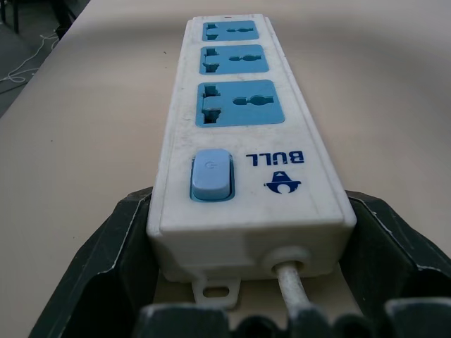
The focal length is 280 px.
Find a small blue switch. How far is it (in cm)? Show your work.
Position in the image: (211, 174)
Edge pixels: (192, 174), (230, 174)
Span in pixels = 230 - 192 = 38 px
Actual span ~ 1.1 cm
Distance = focal length * actual span / span in pixels = 280 * 1.1 / 38 = 8.1 cm
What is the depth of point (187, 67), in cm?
13.8
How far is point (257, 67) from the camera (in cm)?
13.4
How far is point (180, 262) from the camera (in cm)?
7.8
